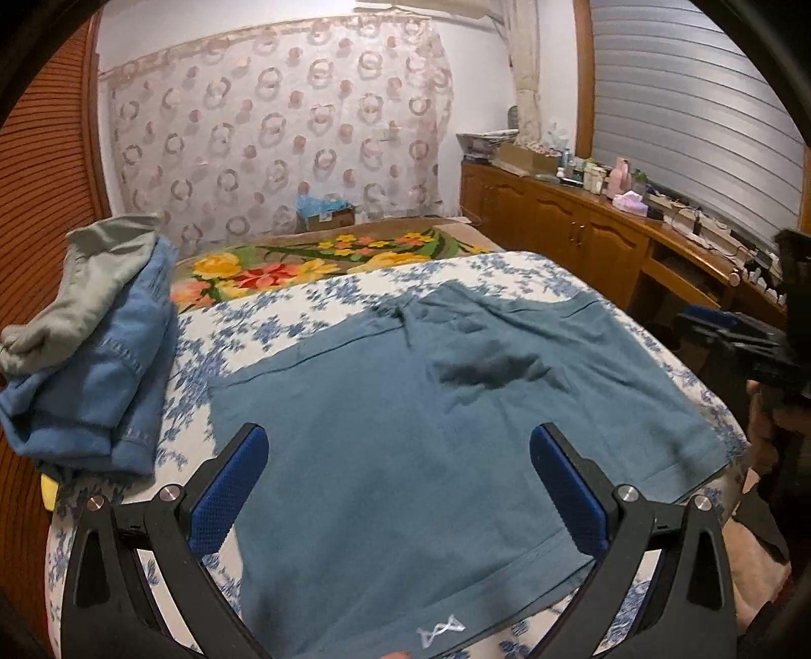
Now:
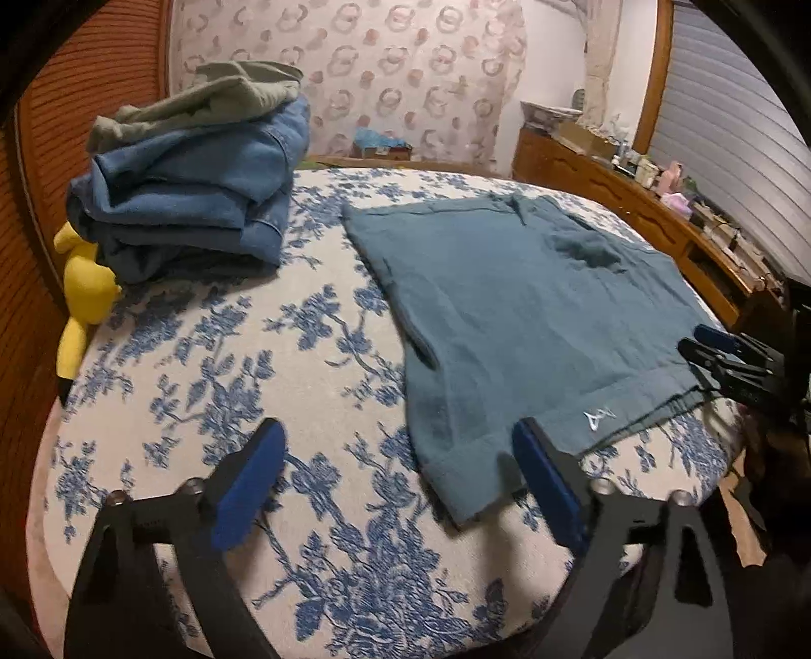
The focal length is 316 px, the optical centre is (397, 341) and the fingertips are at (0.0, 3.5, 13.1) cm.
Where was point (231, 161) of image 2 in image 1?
[79, 396]
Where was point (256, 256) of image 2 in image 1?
[129, 472]
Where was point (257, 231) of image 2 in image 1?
[123, 450]
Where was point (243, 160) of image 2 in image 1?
[87, 394]
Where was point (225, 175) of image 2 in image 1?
[79, 413]
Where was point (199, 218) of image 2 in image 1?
[76, 453]
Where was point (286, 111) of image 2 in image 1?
[129, 296]
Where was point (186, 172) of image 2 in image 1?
[54, 410]
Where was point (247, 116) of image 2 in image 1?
[74, 348]
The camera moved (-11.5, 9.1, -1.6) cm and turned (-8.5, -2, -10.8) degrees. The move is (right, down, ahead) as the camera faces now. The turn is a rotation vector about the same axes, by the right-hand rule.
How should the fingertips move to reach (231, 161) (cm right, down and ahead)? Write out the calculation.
Match in image 1: (79, 396)
Lens distortion: too large to triangulate
Estimated depth ≈ 15.6 cm
Right of the camera ≈ -10.6 cm
Down from the camera ≈ -11.5 cm
From the fingertips = (right, down, depth) − fingertips = (-10.6, -11.5, 15.6) − (0.0, 3.5, 13.1) = (-10.6, -15.0, 2.5) cm
Between the fingers? no
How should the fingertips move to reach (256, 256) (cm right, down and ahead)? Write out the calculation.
Match in image 1: (129, 472)
Lens distortion: too large to triangulate
Estimated depth ≈ 19.1 cm
Right of the camera ≈ -9.5 cm
Down from the camera ≈ -5.7 cm
From the fingertips = (right, down, depth) − fingertips = (-9.5, -5.7, 19.1) − (0.0, 3.5, 13.1) = (-9.5, -9.2, 6.0) cm
Between the fingers? no
